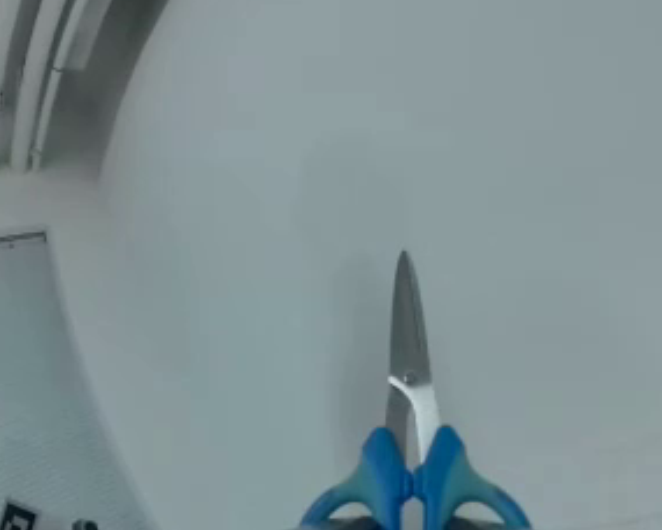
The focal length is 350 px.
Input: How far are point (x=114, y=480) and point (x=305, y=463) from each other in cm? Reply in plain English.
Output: About 77.3cm.
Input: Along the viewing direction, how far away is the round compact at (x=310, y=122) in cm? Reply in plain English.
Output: No round compact in view, so I can't say.
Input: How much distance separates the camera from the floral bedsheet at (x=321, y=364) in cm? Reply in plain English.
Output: I can't tell, because I don't see any floral bedsheet.
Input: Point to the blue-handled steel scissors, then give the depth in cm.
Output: (x=407, y=375), 12.0cm
